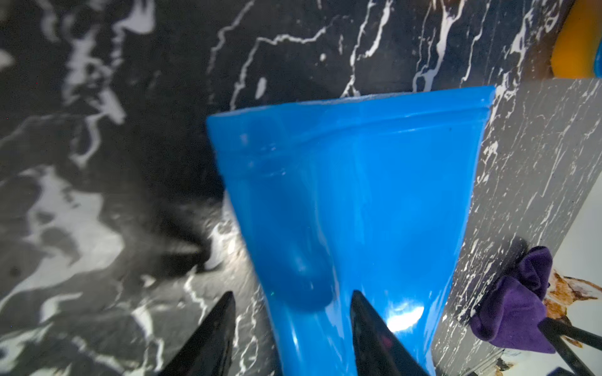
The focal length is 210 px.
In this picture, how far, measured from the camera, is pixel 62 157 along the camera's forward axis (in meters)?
0.07

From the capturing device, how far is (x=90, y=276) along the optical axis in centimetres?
8.0

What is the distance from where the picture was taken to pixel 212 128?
0.267 ft

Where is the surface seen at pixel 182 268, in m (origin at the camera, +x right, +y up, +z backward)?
(-0.050, -0.036, -0.095)

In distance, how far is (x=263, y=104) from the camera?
90mm

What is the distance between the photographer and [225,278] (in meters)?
0.11

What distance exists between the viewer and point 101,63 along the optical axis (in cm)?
6.4

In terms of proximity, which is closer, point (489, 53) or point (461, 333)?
point (489, 53)

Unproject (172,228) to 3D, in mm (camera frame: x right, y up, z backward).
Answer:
(-51, -17, -88)

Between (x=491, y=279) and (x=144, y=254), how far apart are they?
0.46m

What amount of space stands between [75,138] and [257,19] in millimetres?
72

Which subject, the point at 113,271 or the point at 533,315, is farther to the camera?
the point at 533,315

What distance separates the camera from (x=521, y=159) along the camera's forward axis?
0.24 meters

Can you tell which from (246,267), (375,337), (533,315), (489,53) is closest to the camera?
(375,337)

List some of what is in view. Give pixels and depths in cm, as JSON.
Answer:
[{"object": "purple cloth", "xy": [514, 309], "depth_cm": 33.0}]

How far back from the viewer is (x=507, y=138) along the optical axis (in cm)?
20.6

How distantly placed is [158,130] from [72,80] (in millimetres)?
24

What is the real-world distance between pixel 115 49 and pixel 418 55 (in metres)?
0.14
